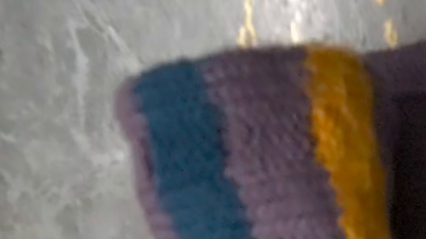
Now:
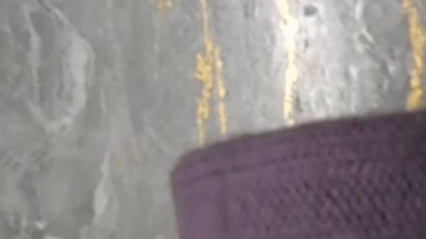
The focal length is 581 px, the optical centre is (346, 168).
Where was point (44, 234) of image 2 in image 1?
out of view
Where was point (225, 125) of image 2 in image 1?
hidden
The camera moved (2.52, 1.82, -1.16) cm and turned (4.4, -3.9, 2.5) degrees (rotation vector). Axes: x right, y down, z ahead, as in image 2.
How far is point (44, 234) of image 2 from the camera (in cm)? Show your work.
Match in image 1: out of view, so can't triangulate
Depth: about 13.4 cm
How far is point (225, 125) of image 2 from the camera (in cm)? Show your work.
Match in image 1: hidden, so can't triangulate
Depth: about 11.3 cm
